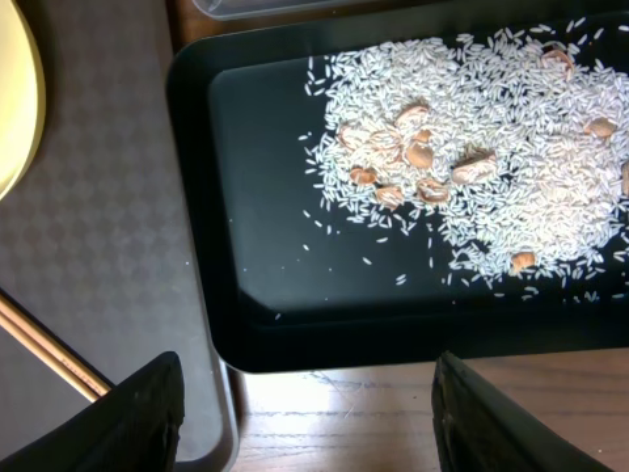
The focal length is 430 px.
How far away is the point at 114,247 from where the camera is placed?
0.914ft

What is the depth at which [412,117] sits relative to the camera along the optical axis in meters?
0.244

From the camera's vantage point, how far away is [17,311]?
293 mm

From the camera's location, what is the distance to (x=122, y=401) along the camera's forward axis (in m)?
0.075

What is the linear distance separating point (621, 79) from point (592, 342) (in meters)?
0.147

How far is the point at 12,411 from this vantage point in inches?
12.31

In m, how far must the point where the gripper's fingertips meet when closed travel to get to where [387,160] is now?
0.179

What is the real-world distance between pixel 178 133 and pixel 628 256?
273 millimetres

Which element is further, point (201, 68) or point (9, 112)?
point (9, 112)

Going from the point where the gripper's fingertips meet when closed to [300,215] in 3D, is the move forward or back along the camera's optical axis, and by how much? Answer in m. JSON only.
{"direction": "forward", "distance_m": 0.171}

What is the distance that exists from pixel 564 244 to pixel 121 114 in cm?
28.2

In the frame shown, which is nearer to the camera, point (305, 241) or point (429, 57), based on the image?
point (429, 57)

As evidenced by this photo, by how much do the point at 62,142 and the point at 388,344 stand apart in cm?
24.2

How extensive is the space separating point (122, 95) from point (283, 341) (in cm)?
18.4

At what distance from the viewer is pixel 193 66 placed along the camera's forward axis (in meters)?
0.225

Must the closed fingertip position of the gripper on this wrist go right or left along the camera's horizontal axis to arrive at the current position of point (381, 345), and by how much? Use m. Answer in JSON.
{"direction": "right", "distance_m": 0.044}

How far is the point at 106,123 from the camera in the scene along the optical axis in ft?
0.855

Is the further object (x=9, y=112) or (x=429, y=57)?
(x=9, y=112)

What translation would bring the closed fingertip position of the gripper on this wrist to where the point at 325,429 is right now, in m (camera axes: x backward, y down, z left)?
(-0.209, 0.104, -0.011)

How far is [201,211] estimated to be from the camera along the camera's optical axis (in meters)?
0.252

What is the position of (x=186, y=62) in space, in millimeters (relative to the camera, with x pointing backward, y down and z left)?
(-218, -90, 66)

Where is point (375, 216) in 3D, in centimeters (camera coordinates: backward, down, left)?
(-26.3, -1.2, -3.7)

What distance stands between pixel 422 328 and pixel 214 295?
5.20 inches

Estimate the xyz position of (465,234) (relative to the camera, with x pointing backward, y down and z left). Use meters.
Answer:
(-0.261, -0.001, -0.092)

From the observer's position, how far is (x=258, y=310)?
28.2 cm
